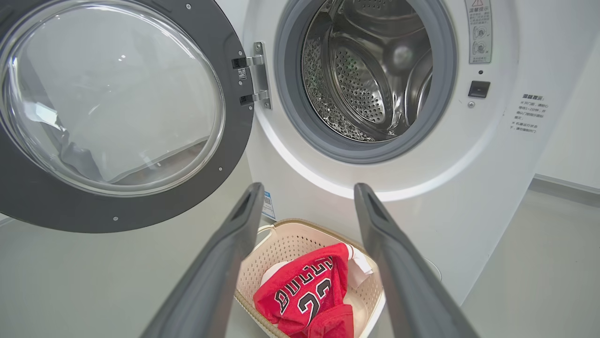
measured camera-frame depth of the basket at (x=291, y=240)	544 millimetres
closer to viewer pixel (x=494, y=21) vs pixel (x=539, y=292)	pixel (x=494, y=21)
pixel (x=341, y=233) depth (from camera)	540 millimetres
